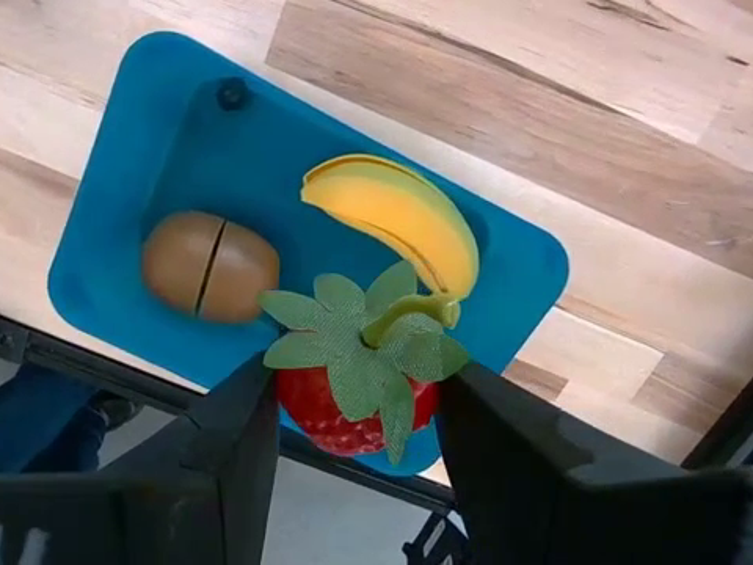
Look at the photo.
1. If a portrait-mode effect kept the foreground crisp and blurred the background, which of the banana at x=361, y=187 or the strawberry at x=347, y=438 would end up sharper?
the strawberry
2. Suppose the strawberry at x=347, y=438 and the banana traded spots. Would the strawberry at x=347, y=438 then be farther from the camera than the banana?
yes
